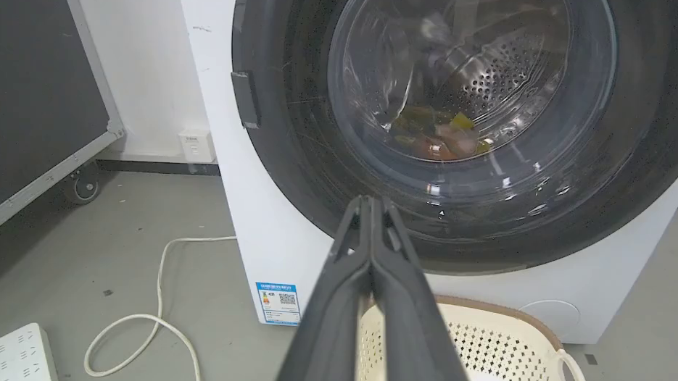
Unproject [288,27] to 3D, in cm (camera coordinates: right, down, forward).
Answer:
(-5.0, -16.4, 36.0)

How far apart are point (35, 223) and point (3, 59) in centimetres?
48.4

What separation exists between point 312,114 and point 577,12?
0.30 meters

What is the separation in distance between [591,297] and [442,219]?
0.30 m

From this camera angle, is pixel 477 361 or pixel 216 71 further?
pixel 477 361

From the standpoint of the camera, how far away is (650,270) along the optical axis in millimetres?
735

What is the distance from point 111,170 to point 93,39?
442 millimetres

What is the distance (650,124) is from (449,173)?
0.23 meters

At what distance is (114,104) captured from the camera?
1.11 metres

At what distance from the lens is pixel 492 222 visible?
0.43 m

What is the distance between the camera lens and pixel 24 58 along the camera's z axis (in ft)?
2.73

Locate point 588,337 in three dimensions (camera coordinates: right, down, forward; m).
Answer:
(0.431, 0.258, 0.573)

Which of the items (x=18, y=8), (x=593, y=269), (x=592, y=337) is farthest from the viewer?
(x=18, y=8)

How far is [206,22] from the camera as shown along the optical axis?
15.30 inches

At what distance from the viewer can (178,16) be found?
0.93 metres

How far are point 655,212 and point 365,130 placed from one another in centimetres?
39.6

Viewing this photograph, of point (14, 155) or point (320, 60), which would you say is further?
point (14, 155)

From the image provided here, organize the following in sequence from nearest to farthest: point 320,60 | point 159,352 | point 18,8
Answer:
point 320,60
point 159,352
point 18,8

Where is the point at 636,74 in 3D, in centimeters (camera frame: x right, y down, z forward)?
(29.1, -11.4, 31.4)

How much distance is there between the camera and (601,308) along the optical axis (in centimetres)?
52.6

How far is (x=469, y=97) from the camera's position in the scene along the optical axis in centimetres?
42.0

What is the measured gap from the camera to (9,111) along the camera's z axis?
81.6 cm

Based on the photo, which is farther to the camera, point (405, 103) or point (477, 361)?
point (477, 361)
